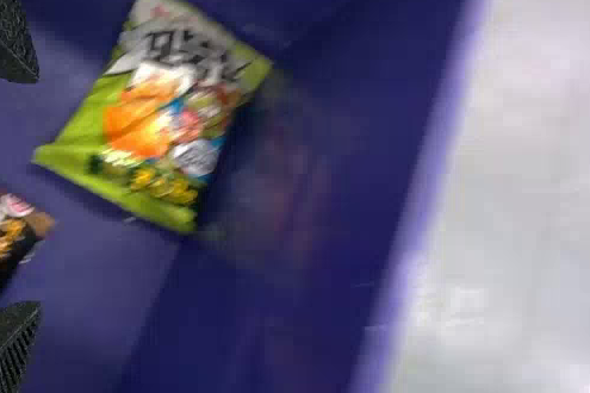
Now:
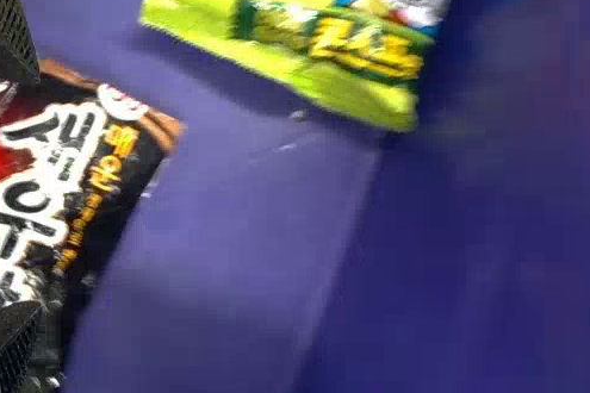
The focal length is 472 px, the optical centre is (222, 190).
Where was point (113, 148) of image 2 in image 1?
[6, 232]
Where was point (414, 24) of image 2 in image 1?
[193, 174]
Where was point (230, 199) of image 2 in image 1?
[80, 269]
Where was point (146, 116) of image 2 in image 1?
[30, 214]
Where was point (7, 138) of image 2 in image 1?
out of view
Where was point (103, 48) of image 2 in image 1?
[8, 172]
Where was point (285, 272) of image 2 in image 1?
[112, 318]
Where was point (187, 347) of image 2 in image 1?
[41, 364]
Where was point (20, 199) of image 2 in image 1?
out of view
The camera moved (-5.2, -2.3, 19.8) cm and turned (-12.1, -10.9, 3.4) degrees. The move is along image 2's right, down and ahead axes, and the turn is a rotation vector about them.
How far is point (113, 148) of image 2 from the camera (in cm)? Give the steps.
In image 1: (6, 232)
Lens distortion: small
With the camera's turn undone = (6, 232) rotated by (12.1, 10.9, -3.4) degrees = (107, 142)
Parallax in x = 107 - 113 = -6 px, too small to triangulate
Depth by eye ≈ 25.6 cm
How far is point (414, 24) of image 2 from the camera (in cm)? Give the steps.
In image 1: (193, 174)
Lens distortion: small
With the camera's turn undone = (193, 174) rotated by (12.1, 10.9, -3.4) degrees = (280, 70)
Parallax in x = 280 - 414 = -134 px
Pixels from centre = 280 - 222 = 58 px
Depth = (focal length · move right - pixels from centre · move ahead) / parallax = (472 · (-5.2) - 58 · 19.8) / (-134) = (-2454.4 - 1148.4) / (-134) = -3602.8 / (-134) = 26.9 cm
